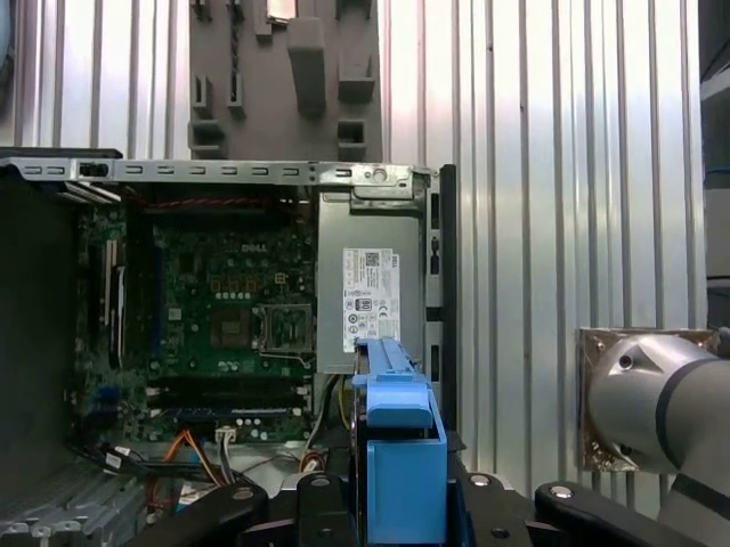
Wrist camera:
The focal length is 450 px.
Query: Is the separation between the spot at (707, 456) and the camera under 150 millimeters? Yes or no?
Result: No.
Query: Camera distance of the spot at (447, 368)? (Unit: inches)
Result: That's 13.0 inches.
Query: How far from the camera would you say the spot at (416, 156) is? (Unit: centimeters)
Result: 51.1 centimeters from the camera.
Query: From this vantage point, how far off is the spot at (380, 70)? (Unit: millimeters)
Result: Estimated at 506 millimeters.
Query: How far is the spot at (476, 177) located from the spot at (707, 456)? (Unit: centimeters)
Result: Close to 33.5 centimeters.
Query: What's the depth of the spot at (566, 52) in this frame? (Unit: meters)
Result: Close to 0.529 meters.
